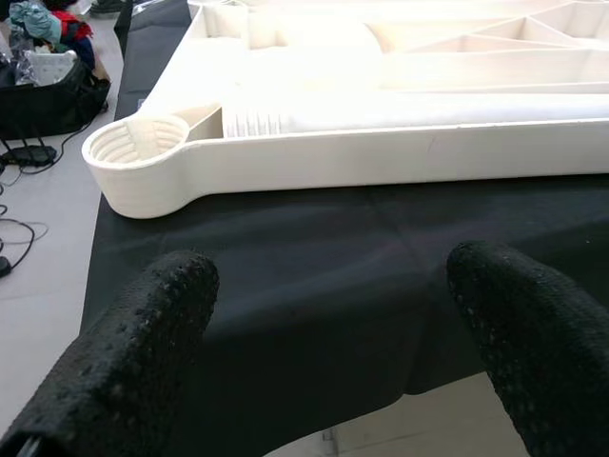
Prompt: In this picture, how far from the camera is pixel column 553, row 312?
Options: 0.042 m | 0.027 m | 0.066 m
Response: 0.066 m

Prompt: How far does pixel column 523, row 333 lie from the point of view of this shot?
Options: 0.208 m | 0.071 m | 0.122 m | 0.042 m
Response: 0.071 m

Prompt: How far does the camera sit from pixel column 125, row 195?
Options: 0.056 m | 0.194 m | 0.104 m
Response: 0.194 m

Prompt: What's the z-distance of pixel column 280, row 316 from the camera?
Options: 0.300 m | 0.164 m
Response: 0.164 m

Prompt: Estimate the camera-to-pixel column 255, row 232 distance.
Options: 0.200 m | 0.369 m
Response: 0.200 m

